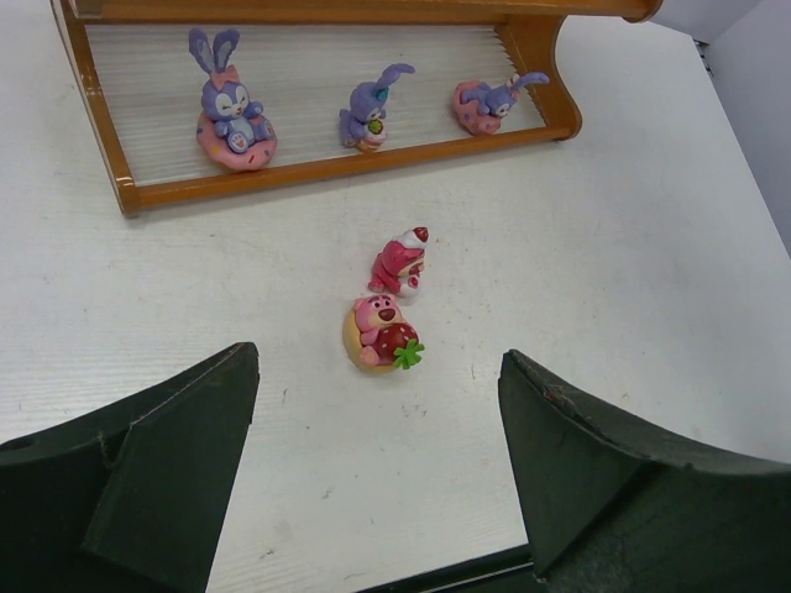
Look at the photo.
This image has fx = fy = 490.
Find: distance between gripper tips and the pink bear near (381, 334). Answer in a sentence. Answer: It measures 0.208 meters.
